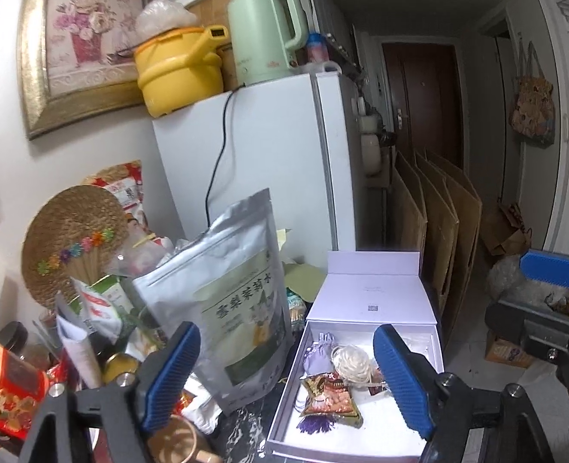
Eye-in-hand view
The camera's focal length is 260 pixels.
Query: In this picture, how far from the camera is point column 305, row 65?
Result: About 54.3 cm.
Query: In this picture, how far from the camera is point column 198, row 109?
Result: About 56.4 cm.
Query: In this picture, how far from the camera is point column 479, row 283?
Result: About 142.3 cm.
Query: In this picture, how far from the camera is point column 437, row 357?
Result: About 31.0 cm.
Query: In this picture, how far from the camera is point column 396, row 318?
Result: About 39.0 cm.
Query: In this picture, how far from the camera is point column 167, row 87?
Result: About 51.7 cm.
